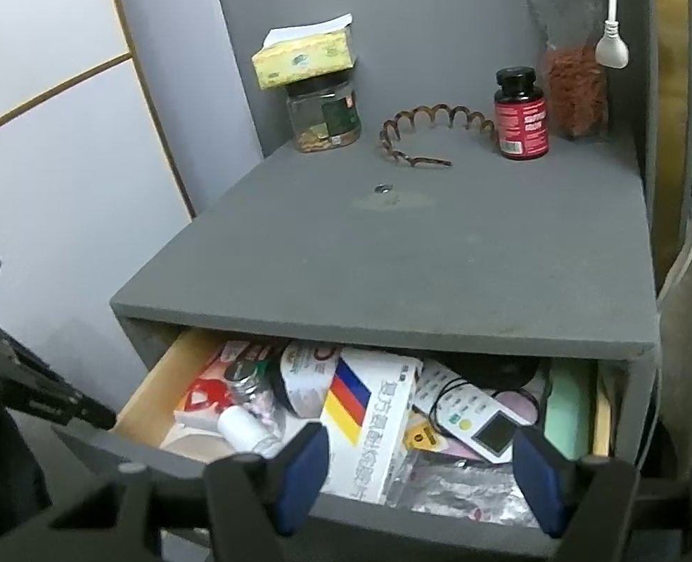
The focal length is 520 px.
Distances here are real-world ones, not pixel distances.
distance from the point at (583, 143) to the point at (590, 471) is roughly 52.8 cm
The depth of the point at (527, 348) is 32.6 cm.
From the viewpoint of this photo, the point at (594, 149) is 51.0 cm away.
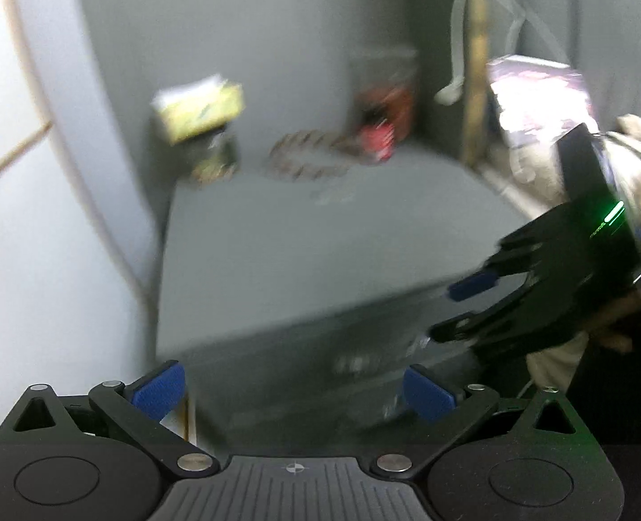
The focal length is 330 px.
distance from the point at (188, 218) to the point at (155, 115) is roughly 22.5 cm
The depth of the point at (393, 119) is 57.5 cm.
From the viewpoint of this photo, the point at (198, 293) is 37.7 cm away.
